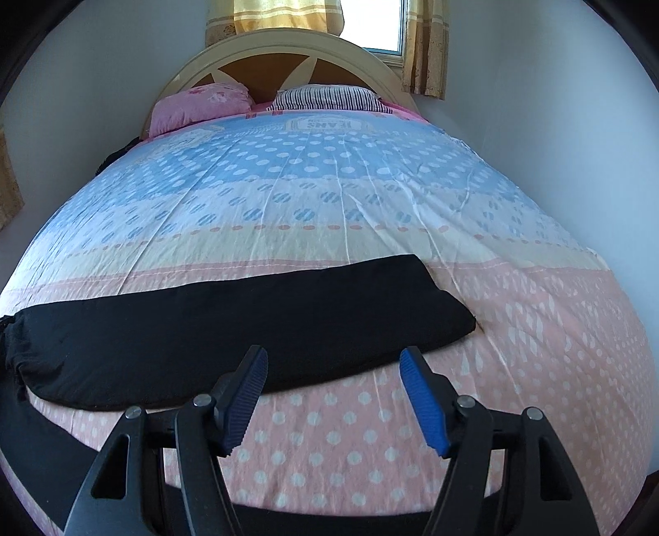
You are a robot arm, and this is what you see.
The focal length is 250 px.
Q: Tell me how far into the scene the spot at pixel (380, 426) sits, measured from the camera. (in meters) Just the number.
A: 0.157
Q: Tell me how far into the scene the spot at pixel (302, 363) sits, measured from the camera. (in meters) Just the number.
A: 0.191
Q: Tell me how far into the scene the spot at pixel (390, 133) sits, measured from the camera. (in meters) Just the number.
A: 0.702
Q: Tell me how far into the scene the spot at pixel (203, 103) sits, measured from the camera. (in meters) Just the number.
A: 0.895
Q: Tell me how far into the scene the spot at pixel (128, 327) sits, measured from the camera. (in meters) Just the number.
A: 0.206
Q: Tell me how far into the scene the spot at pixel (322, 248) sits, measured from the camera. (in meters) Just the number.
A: 0.294
